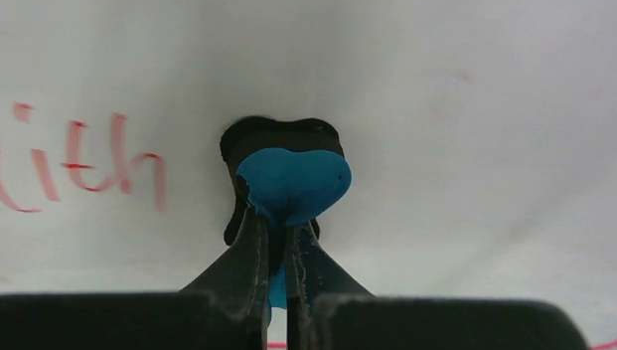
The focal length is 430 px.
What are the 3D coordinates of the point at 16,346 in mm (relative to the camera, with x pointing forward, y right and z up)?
(31, -22, -13)

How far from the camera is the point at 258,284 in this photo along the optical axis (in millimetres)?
84

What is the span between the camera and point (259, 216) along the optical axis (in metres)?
0.13

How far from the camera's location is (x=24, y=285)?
6.67 inches

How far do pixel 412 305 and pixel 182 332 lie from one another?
18 millimetres

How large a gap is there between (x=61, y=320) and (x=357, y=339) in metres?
0.02

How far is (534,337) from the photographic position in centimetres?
3.4

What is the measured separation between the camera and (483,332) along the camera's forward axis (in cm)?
3.4

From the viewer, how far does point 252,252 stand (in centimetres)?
10.3

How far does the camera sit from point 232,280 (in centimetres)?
8.5

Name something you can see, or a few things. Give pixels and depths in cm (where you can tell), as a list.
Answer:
- blue eraser (294, 182): 12.5 cm
- red lettering (44, 176)

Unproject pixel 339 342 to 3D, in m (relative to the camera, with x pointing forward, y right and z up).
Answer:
(0.034, 0.002, -0.013)

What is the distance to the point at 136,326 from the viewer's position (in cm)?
3.3
